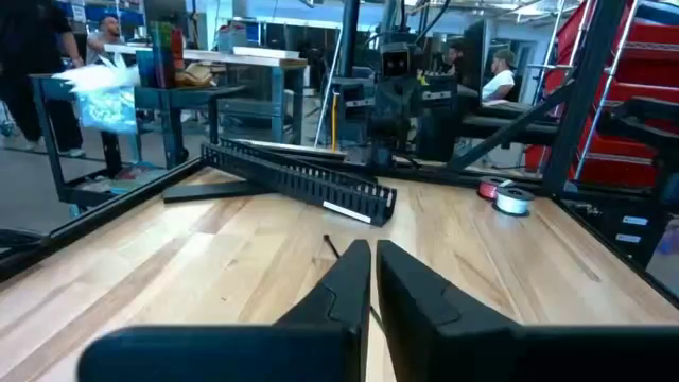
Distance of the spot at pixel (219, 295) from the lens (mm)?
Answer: 366 millimeters
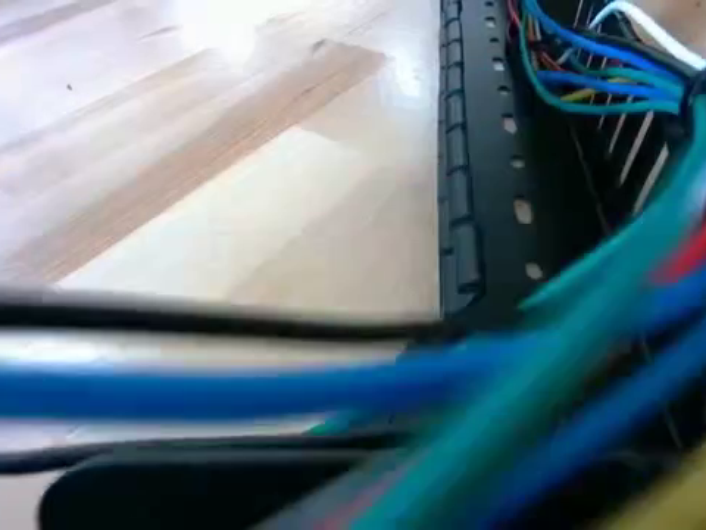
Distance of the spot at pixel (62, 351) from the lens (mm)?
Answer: 150 millimeters
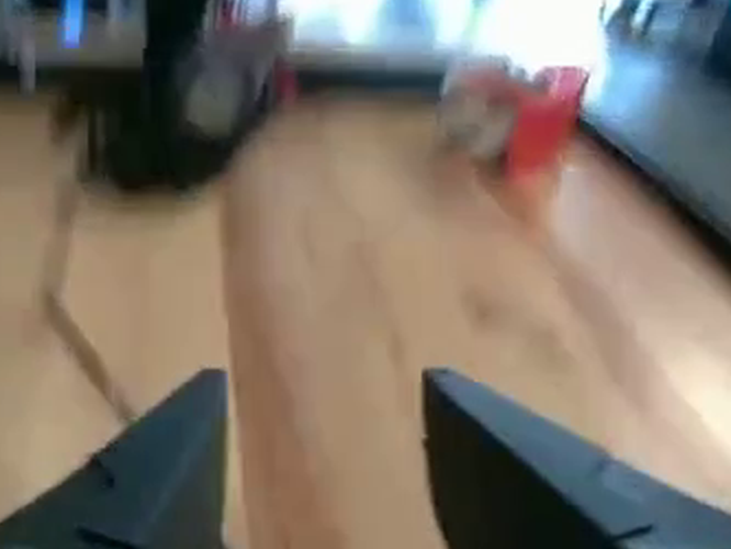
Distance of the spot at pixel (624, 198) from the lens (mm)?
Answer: 548 millimeters
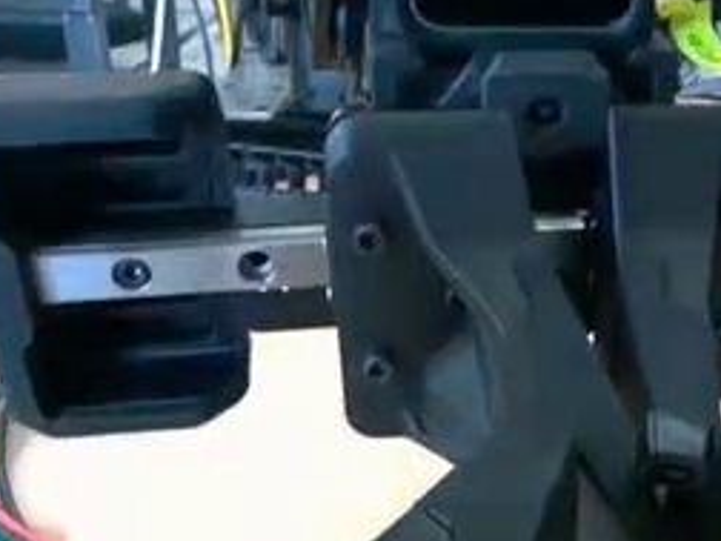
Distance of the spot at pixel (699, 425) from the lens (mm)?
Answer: 117 millimeters
